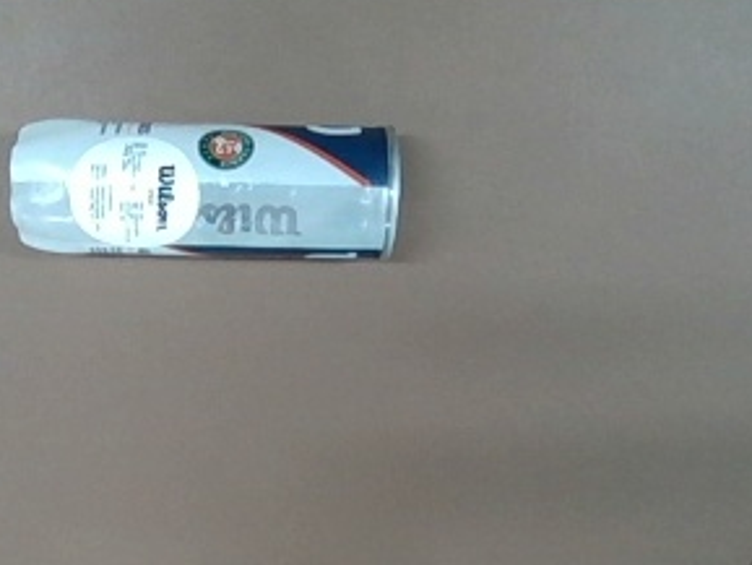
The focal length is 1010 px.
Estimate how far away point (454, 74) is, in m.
0.603
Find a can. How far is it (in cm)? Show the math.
Location: (160, 191)
Opposite edges: (11, 186), (396, 193)
Size in pixels = sqrt((396 - 11)^2 + (193 - 186)^2) = 385 px
Real size ≈ 20.8 cm
Depth = focal length * real size / size in pixels = 1010 * 20.8 / 385 = 54.6 cm
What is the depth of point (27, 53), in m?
0.603
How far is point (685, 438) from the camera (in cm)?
64.1
